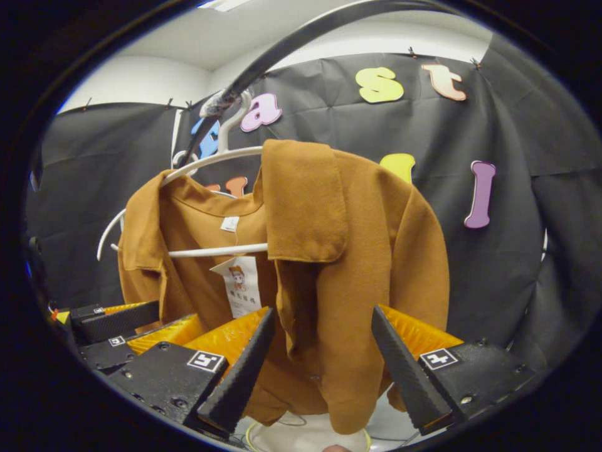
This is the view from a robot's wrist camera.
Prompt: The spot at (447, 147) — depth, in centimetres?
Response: 57.6 centimetres

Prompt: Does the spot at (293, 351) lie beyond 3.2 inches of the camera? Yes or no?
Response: yes

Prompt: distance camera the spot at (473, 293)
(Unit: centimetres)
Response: 60.8 centimetres

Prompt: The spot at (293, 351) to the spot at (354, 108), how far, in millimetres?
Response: 880 millimetres

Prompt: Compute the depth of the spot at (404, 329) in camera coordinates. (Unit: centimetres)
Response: 9.2 centimetres

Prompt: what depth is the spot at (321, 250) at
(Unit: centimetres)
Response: 14.3 centimetres

